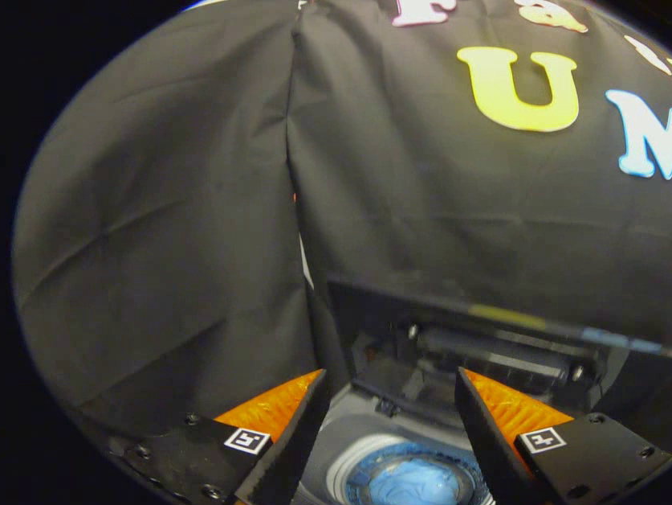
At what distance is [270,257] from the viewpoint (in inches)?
25.84

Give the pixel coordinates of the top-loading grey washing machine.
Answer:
[351, 433]

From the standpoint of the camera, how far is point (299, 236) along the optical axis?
0.730 meters

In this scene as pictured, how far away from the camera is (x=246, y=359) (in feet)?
2.076

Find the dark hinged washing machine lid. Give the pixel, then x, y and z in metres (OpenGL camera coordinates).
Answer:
[495, 328], at (0.114, -0.063, -0.158)

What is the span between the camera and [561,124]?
0.381 metres

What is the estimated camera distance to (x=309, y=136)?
63.9 cm

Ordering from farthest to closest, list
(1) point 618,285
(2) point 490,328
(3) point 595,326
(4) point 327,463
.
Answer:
(3) point 595,326, (1) point 618,285, (4) point 327,463, (2) point 490,328

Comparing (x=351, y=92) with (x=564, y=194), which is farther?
(x=351, y=92)

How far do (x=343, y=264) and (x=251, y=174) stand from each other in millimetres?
373

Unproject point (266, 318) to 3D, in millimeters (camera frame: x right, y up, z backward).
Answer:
(-192, -191, -665)

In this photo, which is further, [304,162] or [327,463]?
[304,162]

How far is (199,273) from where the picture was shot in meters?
0.549

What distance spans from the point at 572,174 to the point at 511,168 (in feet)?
0.533

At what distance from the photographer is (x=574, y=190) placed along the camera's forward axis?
1.376ft

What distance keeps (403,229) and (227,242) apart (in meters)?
0.443

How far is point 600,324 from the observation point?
0.434m

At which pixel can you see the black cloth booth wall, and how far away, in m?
(182, 215), 0.502 m

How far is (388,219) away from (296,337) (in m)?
0.450

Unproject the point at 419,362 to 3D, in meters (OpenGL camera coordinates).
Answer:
(0.078, -0.124, -0.228)
